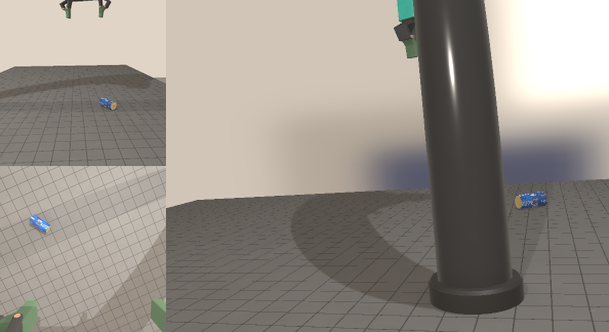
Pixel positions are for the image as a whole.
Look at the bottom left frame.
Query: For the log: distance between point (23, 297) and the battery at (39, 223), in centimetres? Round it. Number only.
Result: 22
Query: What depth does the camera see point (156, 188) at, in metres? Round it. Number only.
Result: 0.40
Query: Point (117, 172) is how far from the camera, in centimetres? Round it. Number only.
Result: 39
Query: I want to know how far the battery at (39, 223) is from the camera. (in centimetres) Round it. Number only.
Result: 37
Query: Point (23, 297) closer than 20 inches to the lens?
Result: Yes.
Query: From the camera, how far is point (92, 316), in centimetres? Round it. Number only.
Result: 43
